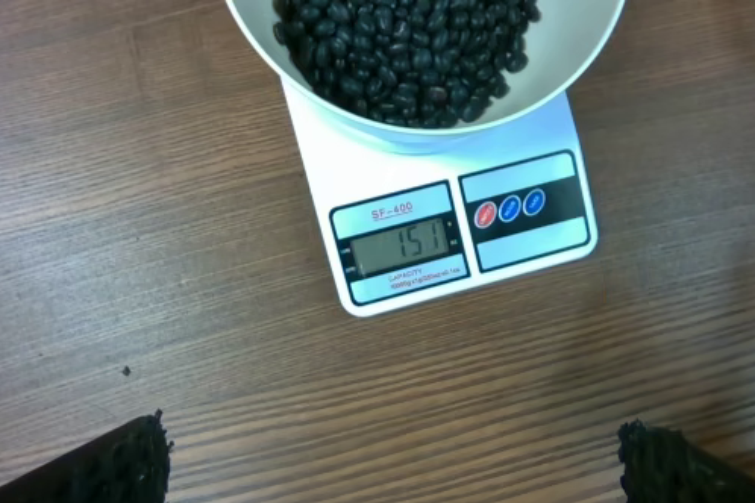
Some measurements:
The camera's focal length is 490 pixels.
To grasp the scale @ (460,228), the jaws have to slide right.
Relative to where the gripper currently aims, the white bowl @ (585,58) lies 7 cm to the right and 6 cm up.
The approach-axis offset between the TCP and the white bowl @ (585,58) is 14 cm.
